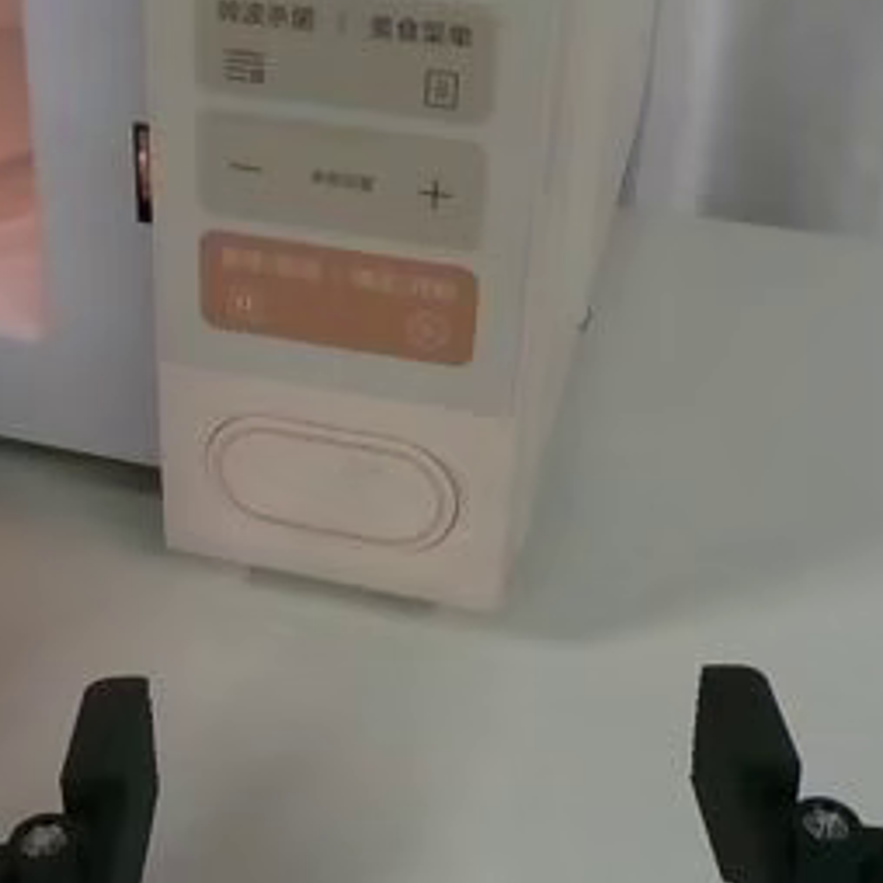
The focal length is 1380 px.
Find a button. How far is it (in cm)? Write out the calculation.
Position in the image: (311, 478)
Opposite edges: (210, 459), (456, 504)
Span in the image = √((456 − 210)² + (504 − 459)²) = 250 px
True span ≈ 5.6 cm
Distance = focal length × true span ÷ span in the image = 1380 × 5.6 ÷ 250 = 30.9 cm
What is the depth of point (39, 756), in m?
0.285
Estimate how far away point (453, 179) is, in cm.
26.3
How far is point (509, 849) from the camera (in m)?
0.269
